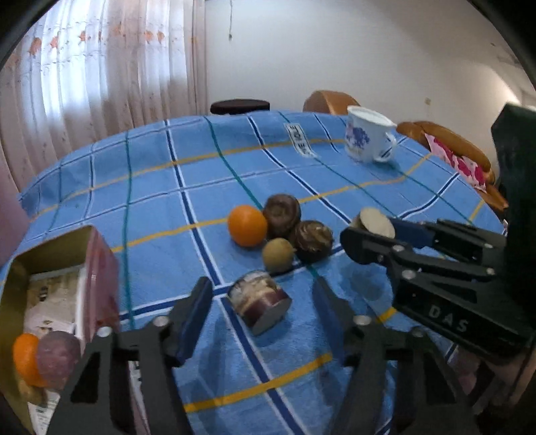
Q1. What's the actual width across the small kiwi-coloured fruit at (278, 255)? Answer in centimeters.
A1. Roughly 2.7 centimeters.

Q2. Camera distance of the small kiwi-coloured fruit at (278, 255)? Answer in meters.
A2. Its depth is about 0.157 meters.

